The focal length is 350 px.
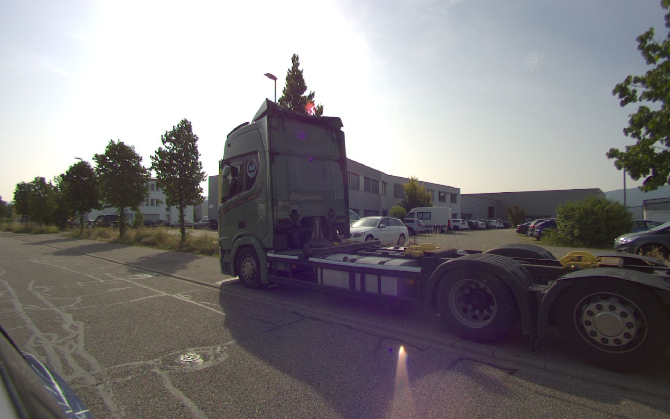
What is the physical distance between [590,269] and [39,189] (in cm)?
4666

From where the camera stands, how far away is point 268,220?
688 centimetres

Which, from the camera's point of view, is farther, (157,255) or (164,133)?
(164,133)

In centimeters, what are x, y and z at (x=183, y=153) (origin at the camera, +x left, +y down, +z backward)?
(681, -249, -1621)

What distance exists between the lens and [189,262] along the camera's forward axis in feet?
38.7

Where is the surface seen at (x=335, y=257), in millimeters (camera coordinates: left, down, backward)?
(-92, 834, -6090)

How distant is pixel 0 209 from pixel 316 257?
83.1 meters

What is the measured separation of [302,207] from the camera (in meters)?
7.50

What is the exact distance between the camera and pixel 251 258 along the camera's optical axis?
7.32 m

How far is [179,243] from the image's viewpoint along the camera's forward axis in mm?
16123

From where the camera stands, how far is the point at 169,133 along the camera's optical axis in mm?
16508

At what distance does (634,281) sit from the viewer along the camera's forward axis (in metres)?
3.28

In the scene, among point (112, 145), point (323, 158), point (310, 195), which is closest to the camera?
point (310, 195)

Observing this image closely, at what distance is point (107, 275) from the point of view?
30.9ft

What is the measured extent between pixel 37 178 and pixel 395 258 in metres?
44.0

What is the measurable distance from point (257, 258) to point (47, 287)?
475cm

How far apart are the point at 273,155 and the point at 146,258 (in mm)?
8867

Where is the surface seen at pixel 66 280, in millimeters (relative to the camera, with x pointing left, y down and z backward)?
(6425, 1719, -8493)

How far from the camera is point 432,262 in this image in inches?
215

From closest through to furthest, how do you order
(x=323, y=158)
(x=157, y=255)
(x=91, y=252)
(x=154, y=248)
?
(x=323, y=158) → (x=157, y=255) → (x=91, y=252) → (x=154, y=248)

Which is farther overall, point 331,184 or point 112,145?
point 112,145

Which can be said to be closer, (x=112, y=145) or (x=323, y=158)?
(x=323, y=158)

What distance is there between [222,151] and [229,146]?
39cm
